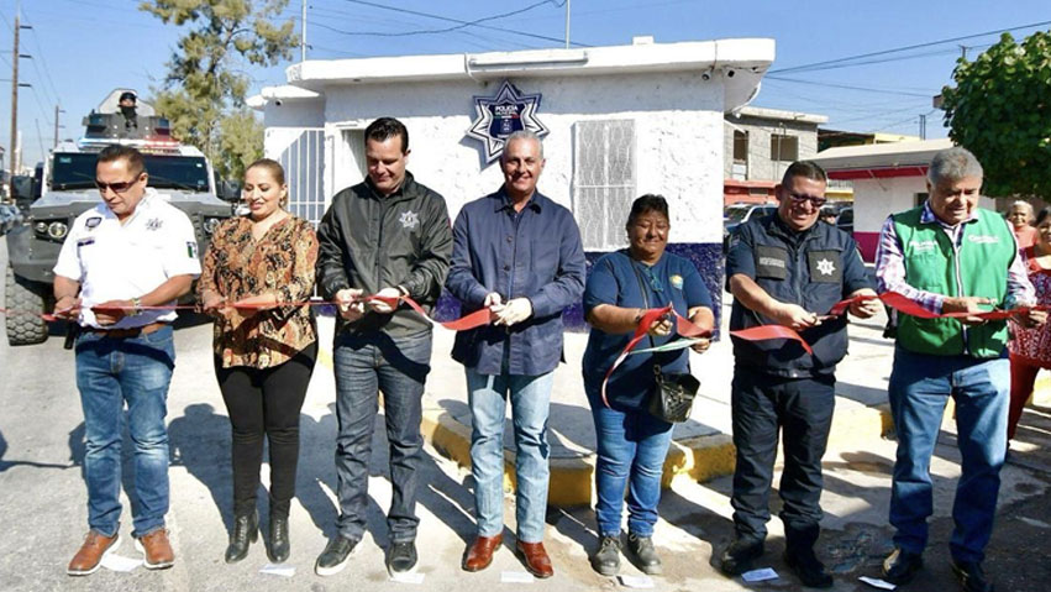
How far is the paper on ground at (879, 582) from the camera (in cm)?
357.0
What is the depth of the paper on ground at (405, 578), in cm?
359.6
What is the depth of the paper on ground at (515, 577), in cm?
361.6
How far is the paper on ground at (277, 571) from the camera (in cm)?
364.3
